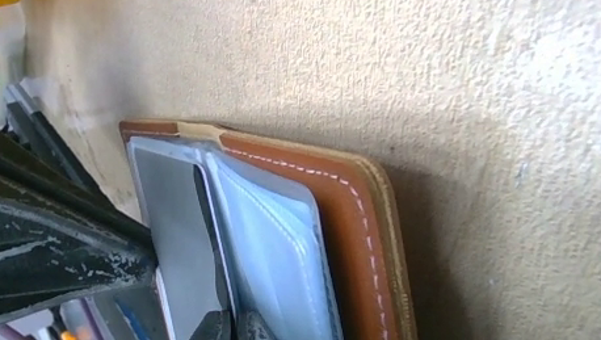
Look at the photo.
Prompt: Check whether the distance from the camera to pixel <288, 261> is below 7in. Answer yes or no.
Response: Yes.

Prompt: Check whether the distance from the camera to pixel <256, 323> is below 7in. Answer yes or no.
Response: Yes.

Prompt: Check whether the distance from the camera to pixel <289, 51> is below 7in. Answer yes or no.
Response: Yes.

Prompt: Check whether the distance from the camera to pixel <42, 164> is below 9in. Answer yes or no.
Response: Yes.

Prompt: Check whether the distance from the camera to pixel <169, 235> is below 2.7in. Answer yes or no.
Response: No.

Prompt: Check whether the distance from the camera to pixel <171, 261> is below 4in. Answer yes or no.
Response: No.

